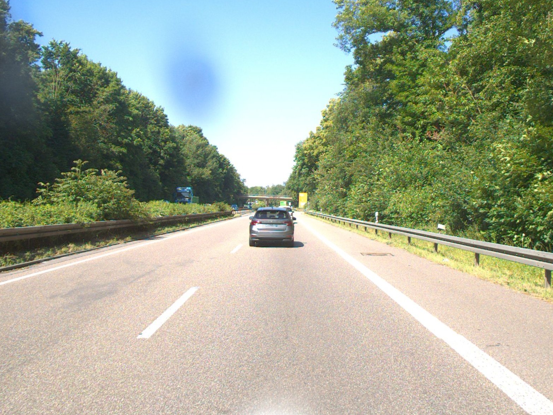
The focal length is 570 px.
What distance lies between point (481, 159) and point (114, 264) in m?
13.5

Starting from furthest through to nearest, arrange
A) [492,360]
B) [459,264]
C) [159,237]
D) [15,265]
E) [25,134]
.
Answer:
[25,134] > [159,237] > [459,264] > [15,265] > [492,360]

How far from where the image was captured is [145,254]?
17.8 meters

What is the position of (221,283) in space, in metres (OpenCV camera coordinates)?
(-1.08, 1.43, 11.38)

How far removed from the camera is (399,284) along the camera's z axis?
37.6 ft

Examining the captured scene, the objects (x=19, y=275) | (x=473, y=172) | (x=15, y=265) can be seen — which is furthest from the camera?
(x=473, y=172)

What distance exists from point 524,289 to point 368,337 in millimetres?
5393

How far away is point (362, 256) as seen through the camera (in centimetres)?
1786

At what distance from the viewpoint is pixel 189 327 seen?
23.8 feet

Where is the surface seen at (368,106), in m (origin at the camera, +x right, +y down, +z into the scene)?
(7.73, -8.13, 47.94)

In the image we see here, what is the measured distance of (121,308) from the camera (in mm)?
8680

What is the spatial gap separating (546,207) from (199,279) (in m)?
9.13

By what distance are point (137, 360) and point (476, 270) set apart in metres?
9.98

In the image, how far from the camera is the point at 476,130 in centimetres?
2210

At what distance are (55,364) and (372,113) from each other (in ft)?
140

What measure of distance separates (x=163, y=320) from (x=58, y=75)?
63576 mm

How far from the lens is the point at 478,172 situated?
17.5 metres

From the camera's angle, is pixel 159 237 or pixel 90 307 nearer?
pixel 90 307

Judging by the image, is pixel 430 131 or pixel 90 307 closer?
pixel 90 307

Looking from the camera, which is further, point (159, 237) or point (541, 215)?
point (159, 237)

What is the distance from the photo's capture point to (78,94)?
208 ft

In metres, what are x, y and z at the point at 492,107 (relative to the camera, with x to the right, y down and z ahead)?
(8.19, -3.61, 21.38)

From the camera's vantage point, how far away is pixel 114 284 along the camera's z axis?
437 inches
